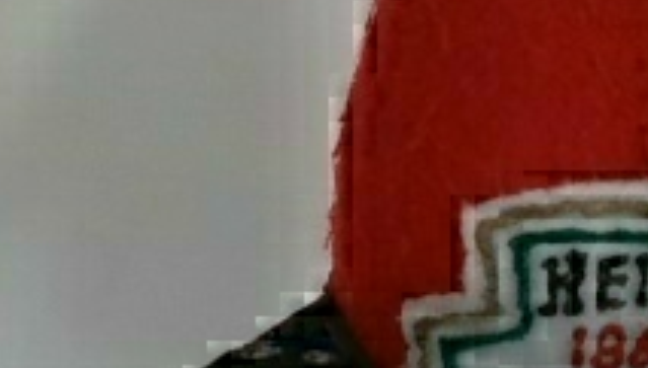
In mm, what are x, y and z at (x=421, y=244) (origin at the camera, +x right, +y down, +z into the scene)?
(15, 9, 141)

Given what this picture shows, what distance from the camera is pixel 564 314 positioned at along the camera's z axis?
136 millimetres

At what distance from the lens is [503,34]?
0.460 ft

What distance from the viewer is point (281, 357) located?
13.7 centimetres

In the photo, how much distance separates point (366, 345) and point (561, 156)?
0.133 ft

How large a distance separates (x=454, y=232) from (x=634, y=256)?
2.6 centimetres

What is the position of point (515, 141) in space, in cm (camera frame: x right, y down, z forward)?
(2.8, -0.6, 13.9)

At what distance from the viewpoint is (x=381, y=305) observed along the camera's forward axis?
0.143 m

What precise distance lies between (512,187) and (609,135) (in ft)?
0.053

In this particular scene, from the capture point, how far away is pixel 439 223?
0.461 ft

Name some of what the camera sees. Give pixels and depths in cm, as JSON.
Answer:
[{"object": "ketchup", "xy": [540, 111], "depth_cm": 13.9}]

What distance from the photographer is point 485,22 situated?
0.141 meters

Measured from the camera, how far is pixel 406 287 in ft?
0.463

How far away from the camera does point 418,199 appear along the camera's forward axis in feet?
0.465
